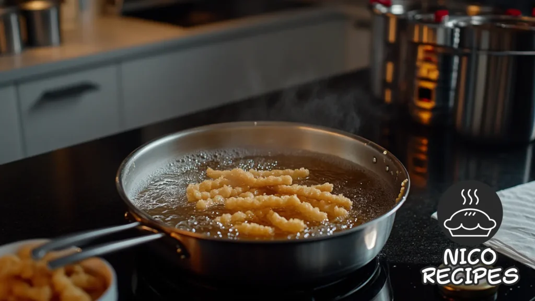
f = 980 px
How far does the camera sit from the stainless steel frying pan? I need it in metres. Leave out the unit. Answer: 0.90
